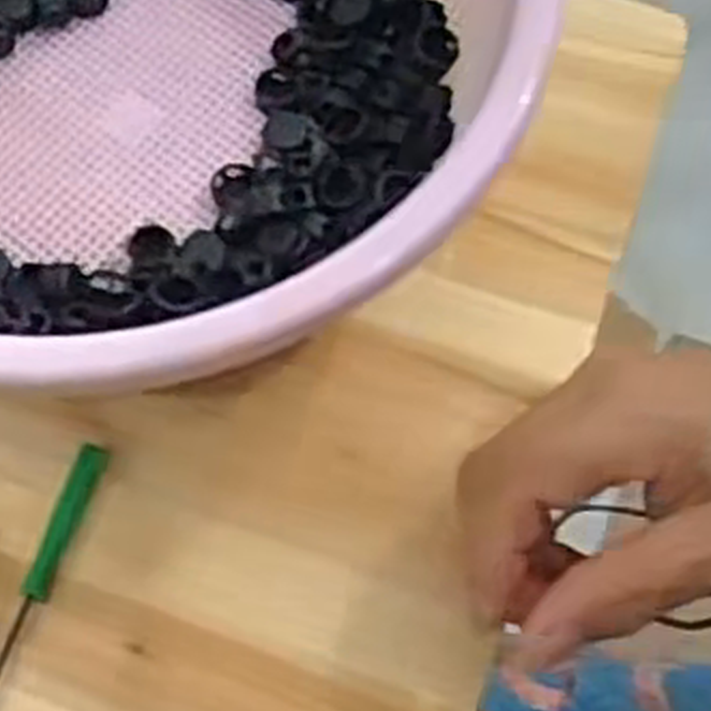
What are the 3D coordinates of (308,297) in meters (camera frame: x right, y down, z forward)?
(-0.012, -0.015, 0.338)

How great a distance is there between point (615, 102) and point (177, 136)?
0.162 m

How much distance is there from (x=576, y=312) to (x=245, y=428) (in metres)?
0.118

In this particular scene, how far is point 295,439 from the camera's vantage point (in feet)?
1.418

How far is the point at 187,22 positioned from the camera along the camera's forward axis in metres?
0.489

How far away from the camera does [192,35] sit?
0.487m

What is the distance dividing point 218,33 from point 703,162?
1.133 meters

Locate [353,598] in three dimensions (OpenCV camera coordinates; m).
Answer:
(-0.001, 0.073, 0.409)

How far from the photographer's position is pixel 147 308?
412 mm

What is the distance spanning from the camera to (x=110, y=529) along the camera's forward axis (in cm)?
41.5

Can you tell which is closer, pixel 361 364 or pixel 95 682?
pixel 95 682

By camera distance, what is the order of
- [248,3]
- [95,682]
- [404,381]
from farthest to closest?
[248,3] > [404,381] > [95,682]

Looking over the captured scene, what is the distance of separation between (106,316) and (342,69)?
0.128m

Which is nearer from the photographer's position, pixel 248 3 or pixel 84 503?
pixel 84 503

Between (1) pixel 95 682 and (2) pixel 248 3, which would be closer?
(1) pixel 95 682

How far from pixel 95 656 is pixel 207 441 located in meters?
0.075

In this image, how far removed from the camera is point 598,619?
14.12 inches

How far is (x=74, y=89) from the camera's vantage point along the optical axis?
18.76 inches

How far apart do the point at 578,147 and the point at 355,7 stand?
95 mm

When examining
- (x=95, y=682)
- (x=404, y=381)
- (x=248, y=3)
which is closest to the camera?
(x=95, y=682)

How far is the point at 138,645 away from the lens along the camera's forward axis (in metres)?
0.401

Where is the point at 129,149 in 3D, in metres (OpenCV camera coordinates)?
(-0.083, -0.075, 0.470)

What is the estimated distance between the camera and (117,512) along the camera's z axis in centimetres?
41.7
